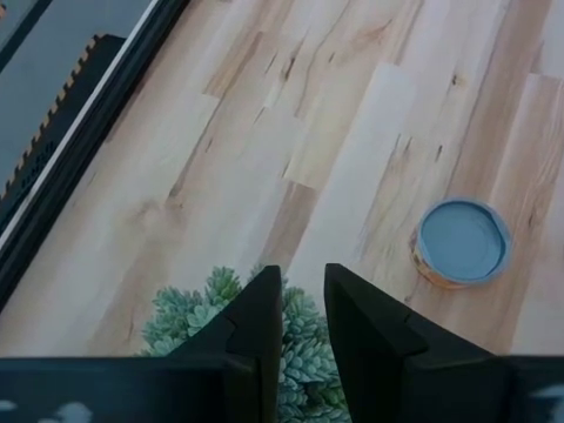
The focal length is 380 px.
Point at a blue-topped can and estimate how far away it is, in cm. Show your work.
Location: (460, 242)
Opposite edges: (460, 199), (460, 287)
Size in the image = 287 - 199 = 88 px
Actual size ~ 6.7 cm
Depth = focal length * actual size / size in the image = 380 * 6.7 / 88 = 28.9 cm
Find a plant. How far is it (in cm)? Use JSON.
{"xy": [311, 394], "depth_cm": 19.5}
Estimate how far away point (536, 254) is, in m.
0.298
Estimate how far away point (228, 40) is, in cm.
41.2
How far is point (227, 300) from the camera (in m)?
0.216
